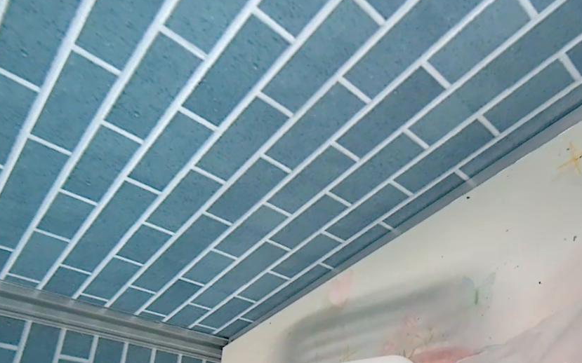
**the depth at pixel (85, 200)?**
Roughly 24.2 inches.

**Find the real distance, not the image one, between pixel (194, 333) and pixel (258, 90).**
Roughly 20.3 inches.

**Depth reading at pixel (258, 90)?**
Roughly 18.6 inches.

